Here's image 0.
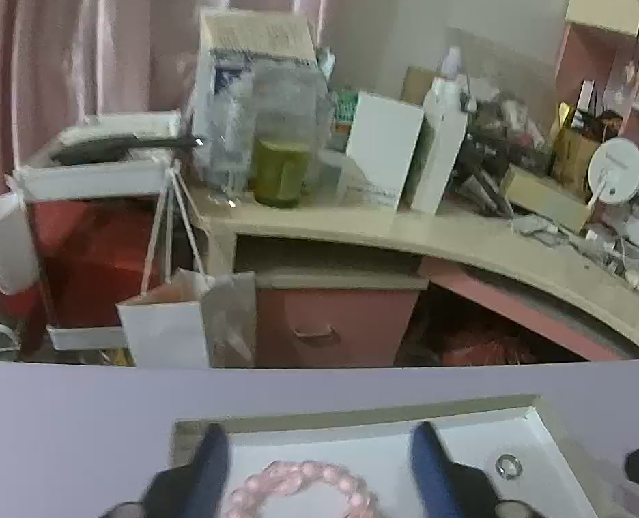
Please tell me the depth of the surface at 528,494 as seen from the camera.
248 millimeters
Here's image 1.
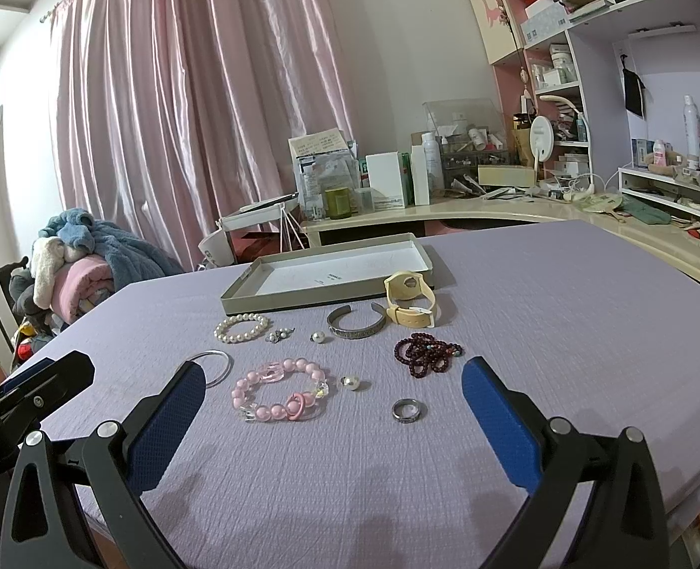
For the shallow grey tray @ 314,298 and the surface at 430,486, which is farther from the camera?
The shallow grey tray @ 314,298
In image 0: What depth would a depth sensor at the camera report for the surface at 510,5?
877 millimeters
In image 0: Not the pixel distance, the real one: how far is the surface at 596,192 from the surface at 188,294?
921 millimeters
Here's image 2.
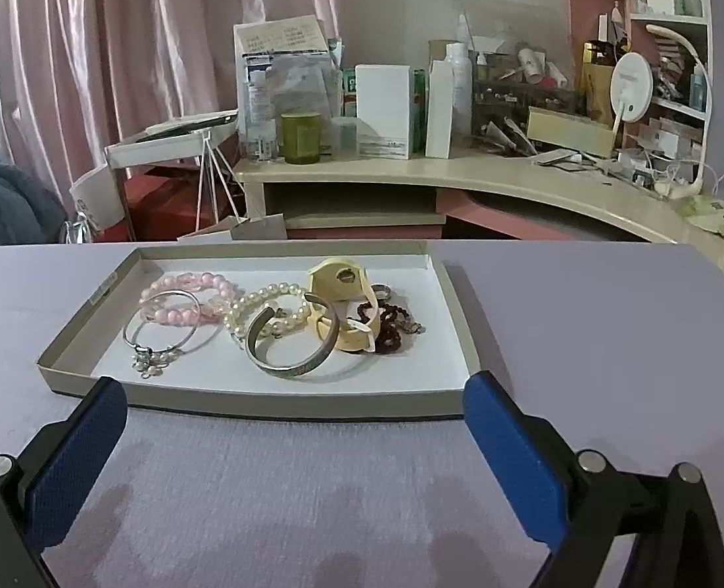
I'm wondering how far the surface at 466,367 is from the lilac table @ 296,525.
141 millimeters
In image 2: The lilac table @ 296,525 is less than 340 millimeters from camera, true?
Yes
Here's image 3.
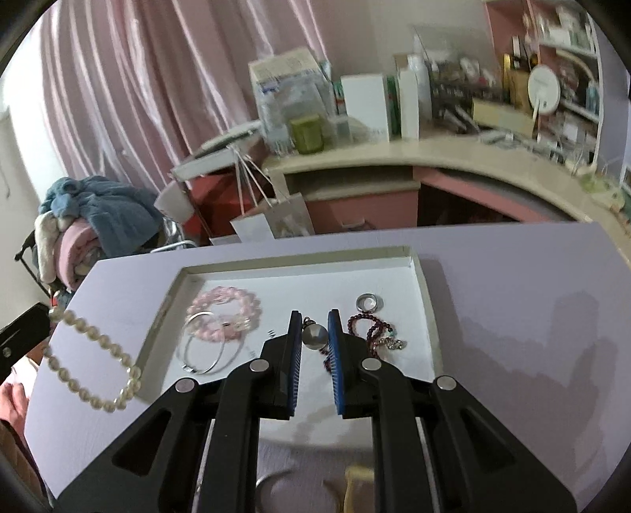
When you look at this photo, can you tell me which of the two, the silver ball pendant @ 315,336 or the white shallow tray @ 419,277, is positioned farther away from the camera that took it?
The white shallow tray
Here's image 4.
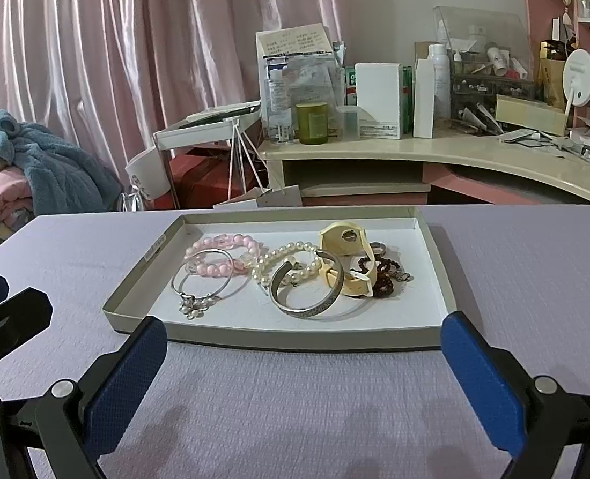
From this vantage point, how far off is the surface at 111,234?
454 millimeters
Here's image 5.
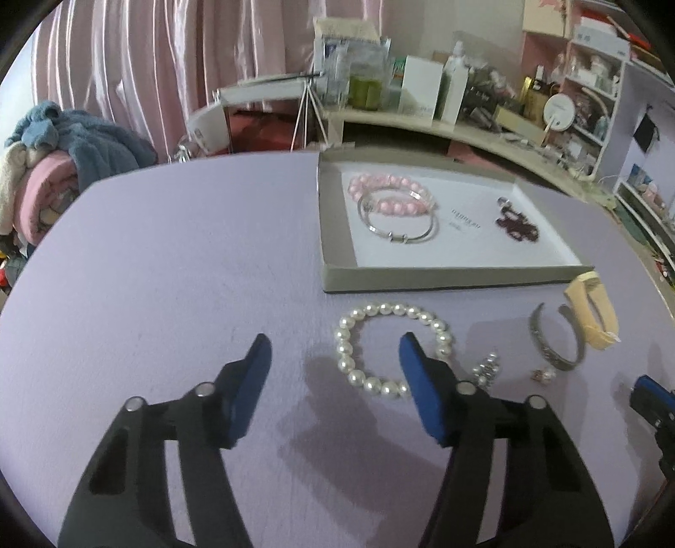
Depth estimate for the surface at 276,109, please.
686 millimeters
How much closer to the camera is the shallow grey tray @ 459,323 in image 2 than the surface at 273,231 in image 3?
302 millimeters
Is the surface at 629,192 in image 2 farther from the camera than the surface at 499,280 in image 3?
Yes
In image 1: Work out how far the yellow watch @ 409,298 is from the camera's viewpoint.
376 millimeters
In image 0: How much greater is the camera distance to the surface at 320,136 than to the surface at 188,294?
112 millimeters
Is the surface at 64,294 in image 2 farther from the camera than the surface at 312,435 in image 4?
Yes
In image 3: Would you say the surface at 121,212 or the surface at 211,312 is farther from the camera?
The surface at 121,212
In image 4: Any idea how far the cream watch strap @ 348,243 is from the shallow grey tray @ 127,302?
229 millimeters
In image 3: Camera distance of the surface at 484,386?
144 millimeters
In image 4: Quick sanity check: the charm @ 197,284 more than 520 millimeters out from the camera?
No
